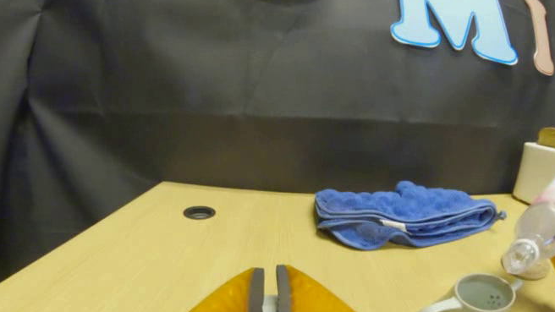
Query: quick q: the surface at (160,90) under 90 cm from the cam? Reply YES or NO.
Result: YES
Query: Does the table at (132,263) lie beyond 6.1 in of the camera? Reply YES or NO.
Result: YES
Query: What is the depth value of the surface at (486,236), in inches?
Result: 14.0 in
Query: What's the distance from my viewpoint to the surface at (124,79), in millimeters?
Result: 493 mm
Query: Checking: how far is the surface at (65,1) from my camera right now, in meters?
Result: 0.411 m
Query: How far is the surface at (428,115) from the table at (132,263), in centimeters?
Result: 60.4 cm
